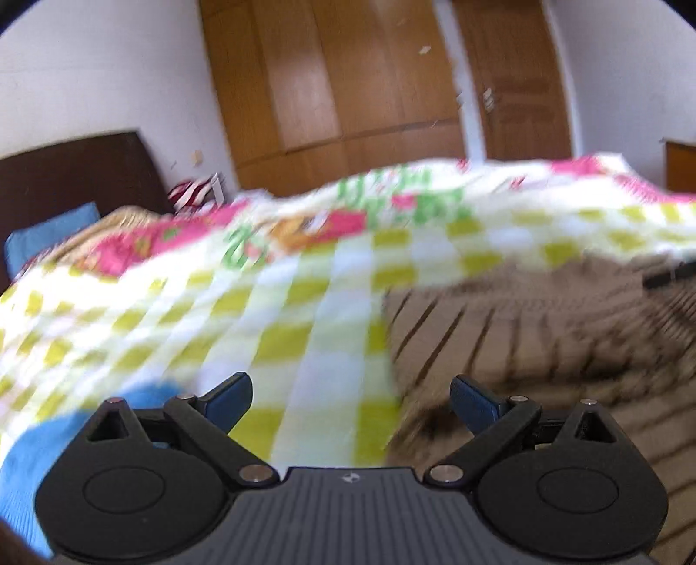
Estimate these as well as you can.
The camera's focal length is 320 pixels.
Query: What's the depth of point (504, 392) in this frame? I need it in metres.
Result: roughly 0.19 metres
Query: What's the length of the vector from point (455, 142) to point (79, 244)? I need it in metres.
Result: roughly 2.15 metres
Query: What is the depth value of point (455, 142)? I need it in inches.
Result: roughly 76 inches
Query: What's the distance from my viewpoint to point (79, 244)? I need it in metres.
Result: roughly 0.65 metres
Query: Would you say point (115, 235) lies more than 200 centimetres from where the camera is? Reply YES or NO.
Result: NO
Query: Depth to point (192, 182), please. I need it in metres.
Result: roughly 1.46 metres
